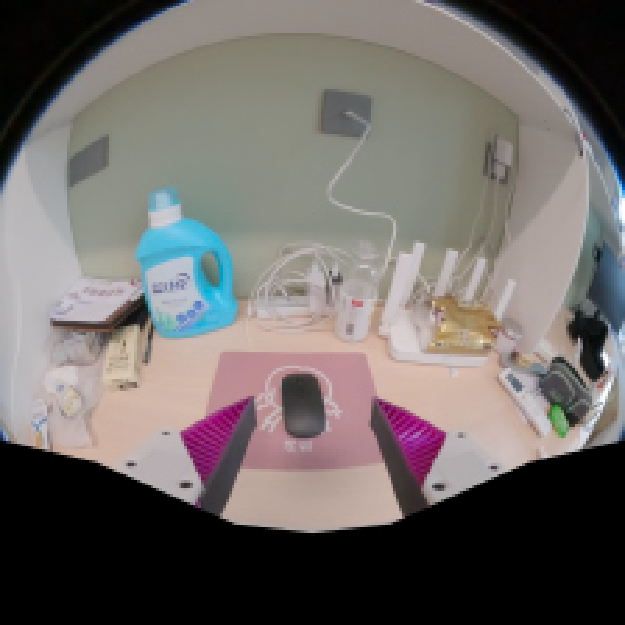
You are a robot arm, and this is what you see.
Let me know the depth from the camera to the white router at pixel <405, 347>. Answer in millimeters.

The camera is 409 mm from the white router at pixel <405, 347>.

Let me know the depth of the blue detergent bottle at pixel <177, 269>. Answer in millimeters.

The camera is 354 mm from the blue detergent bottle at pixel <177, 269>.

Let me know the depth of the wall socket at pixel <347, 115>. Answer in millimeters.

The camera is 315 mm from the wall socket at pixel <347, 115>.

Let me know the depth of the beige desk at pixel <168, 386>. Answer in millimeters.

The camera is 341 mm from the beige desk at pixel <168, 386>.

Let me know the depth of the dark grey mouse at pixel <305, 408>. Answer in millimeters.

The camera is 317 mm from the dark grey mouse at pixel <305, 408>.

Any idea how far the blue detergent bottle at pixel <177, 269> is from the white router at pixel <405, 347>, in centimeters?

I'd say 41.4 cm.

